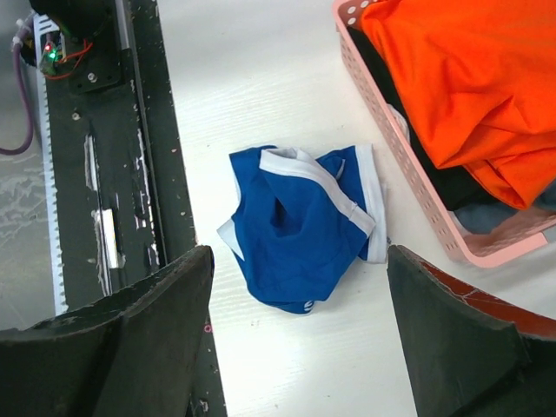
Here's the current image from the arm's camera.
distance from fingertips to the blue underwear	201 millimetres
